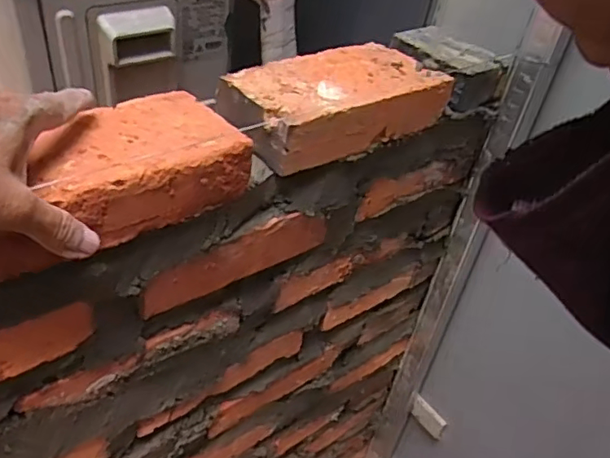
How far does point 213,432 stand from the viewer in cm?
59.8

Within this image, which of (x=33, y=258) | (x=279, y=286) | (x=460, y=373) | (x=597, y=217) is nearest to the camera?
(x=597, y=217)

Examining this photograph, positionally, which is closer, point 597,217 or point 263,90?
point 597,217

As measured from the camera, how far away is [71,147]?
1.181ft

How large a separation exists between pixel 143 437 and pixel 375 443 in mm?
534

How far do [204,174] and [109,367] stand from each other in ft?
0.593

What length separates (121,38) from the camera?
597 millimetres

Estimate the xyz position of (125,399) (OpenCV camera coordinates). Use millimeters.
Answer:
(-151, 144, 467)

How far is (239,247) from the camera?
44.7cm

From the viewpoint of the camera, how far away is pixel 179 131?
393mm

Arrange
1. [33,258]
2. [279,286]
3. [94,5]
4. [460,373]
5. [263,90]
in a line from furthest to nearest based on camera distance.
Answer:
1. [460,373]
2. [94,5]
3. [279,286]
4. [263,90]
5. [33,258]

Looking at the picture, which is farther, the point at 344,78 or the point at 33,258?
the point at 344,78

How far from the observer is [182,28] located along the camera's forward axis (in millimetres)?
654

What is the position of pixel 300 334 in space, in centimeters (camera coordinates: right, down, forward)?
(-0.5, 11.2, 60.3)

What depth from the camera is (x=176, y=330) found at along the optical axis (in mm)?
466

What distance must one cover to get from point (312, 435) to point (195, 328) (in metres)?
0.388

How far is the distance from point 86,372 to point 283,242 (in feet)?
0.617

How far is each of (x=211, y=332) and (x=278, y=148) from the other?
0.582 ft

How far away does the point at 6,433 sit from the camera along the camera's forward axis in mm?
399

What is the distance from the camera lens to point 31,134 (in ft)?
0.996

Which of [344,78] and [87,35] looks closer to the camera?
[344,78]

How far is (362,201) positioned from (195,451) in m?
0.321

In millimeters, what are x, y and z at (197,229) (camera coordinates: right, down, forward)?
(-78, 0, 406)
